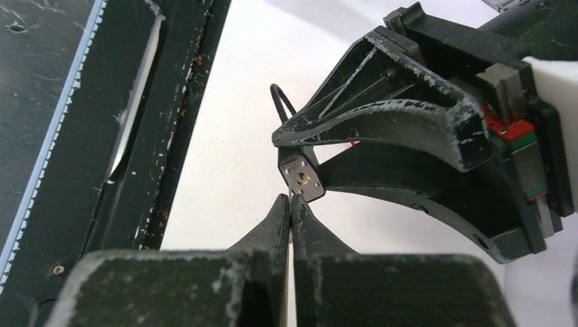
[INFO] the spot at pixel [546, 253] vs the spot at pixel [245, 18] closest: spot at pixel [245, 18]
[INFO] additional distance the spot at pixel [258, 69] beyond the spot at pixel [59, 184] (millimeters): 121
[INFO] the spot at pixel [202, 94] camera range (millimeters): 419
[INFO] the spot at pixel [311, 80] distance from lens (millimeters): 487
